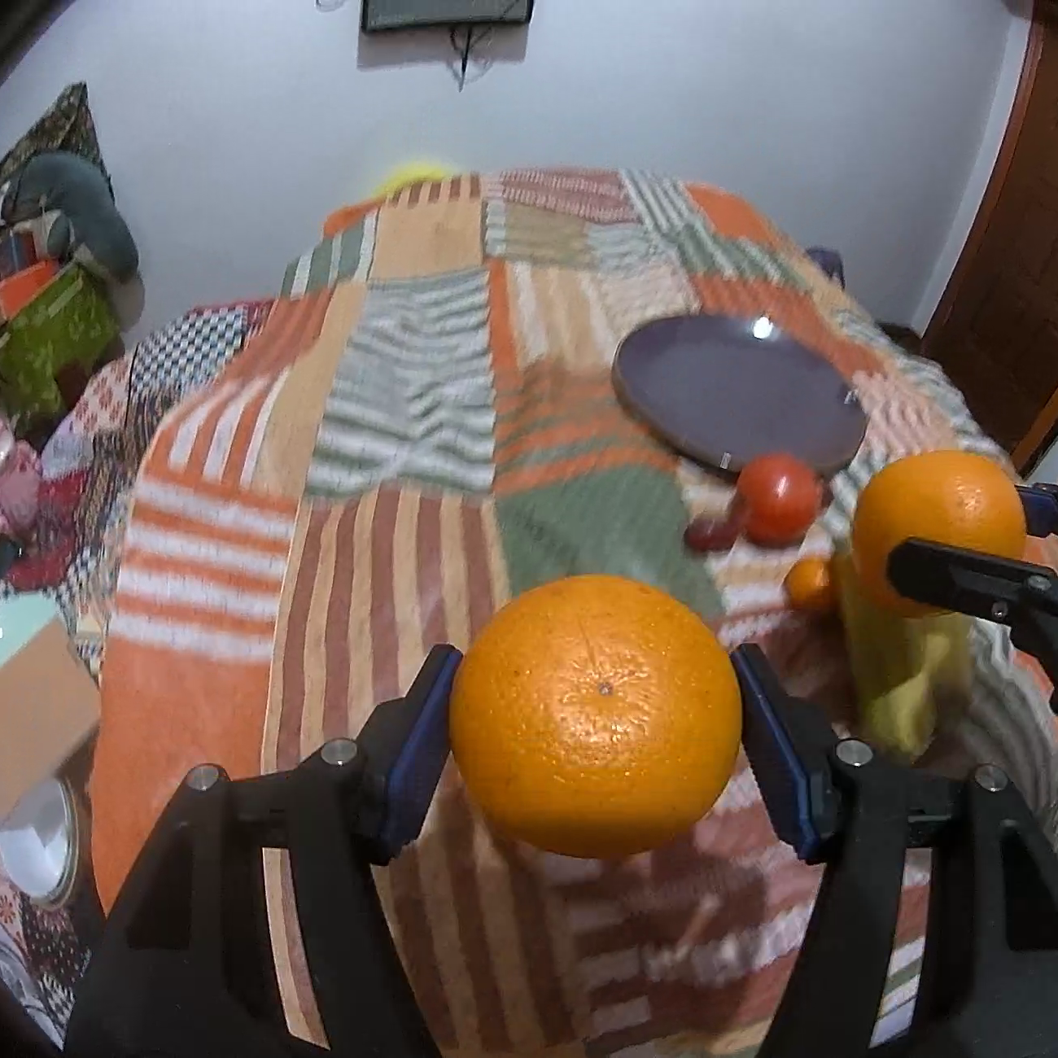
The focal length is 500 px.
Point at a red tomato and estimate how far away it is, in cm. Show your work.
Pixel: (780, 490)
Edges: (773, 453), (790, 543)
Size in pixels = √((790 − 773)² + (543 − 453)²) = 92 px
Actual size ≈ 5.0 cm
Depth = focal length × actual size / size in pixels = 500 × 5.0 / 92 = 27.2 cm
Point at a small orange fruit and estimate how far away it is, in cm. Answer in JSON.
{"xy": [595, 710], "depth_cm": 8.3}
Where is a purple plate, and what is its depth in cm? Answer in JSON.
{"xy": [730, 391], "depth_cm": 36.1}
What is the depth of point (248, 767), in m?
0.16
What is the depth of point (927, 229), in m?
1.48
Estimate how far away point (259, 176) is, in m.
0.80
